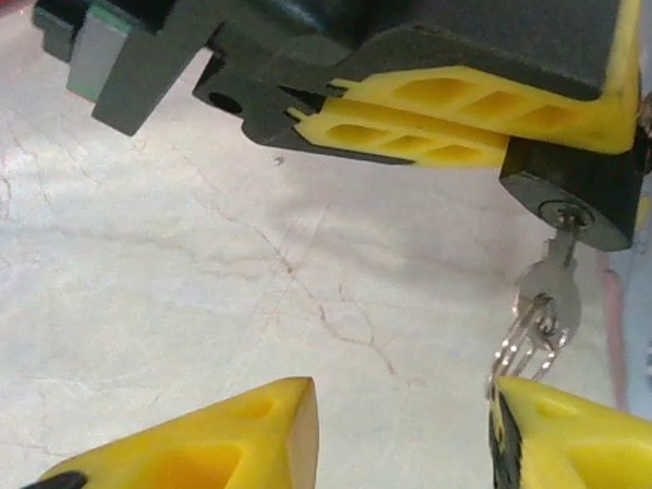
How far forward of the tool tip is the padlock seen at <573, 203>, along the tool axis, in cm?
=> About 3 cm.
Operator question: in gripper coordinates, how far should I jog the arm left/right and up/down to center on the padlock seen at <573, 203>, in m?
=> 0.03 m to the right and 0.02 m up.
